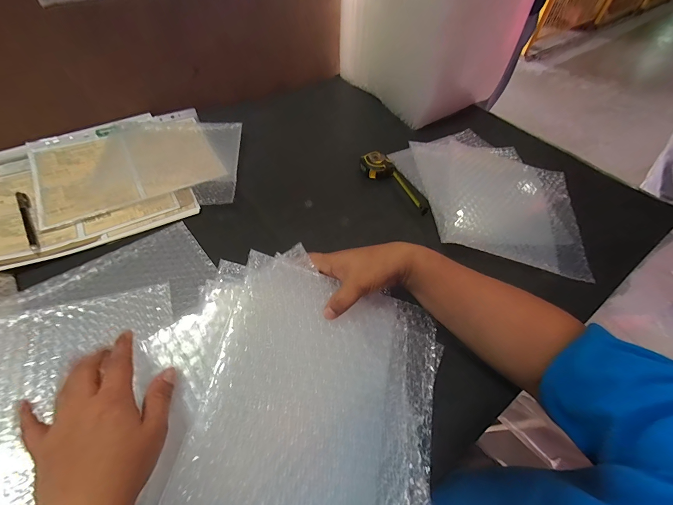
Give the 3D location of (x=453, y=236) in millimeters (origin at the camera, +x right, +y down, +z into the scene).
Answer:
(174, -24, 459)

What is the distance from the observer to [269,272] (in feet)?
1.071

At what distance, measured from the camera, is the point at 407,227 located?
0.512m

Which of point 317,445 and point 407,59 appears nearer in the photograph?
point 317,445

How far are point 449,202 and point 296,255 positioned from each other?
28.7 centimetres

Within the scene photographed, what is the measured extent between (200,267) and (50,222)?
0.861ft

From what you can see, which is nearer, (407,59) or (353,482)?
(353,482)

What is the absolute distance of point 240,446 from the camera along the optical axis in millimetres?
259

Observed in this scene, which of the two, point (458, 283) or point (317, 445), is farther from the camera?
point (458, 283)

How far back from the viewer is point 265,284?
321 millimetres

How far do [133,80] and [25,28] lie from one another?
0.154 m

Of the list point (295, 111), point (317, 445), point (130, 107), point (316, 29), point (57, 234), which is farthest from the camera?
point (295, 111)

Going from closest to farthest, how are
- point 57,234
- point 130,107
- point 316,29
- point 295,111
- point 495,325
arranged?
point 495,325 → point 57,234 → point 130,107 → point 316,29 → point 295,111

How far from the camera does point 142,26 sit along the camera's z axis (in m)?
0.577

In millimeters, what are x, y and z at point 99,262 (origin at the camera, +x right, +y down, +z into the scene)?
(-344, 14, 449)

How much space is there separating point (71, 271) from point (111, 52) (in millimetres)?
421

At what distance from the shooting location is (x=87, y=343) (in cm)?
36.2

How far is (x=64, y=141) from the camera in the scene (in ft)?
1.924

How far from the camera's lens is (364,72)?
0.763m

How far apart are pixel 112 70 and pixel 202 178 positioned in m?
0.276

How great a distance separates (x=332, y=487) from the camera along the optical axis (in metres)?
0.272

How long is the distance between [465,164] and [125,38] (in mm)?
665

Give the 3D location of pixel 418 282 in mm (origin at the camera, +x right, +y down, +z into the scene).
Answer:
(89, 32, 333)
